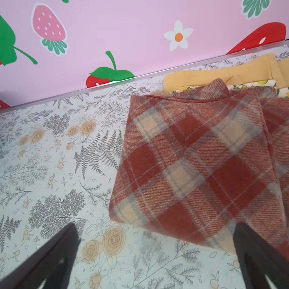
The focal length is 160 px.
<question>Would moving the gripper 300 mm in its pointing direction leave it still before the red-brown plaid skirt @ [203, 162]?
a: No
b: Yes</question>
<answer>a: No</answer>
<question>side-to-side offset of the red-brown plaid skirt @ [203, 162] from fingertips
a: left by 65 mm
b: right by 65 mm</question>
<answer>b: right by 65 mm</answer>
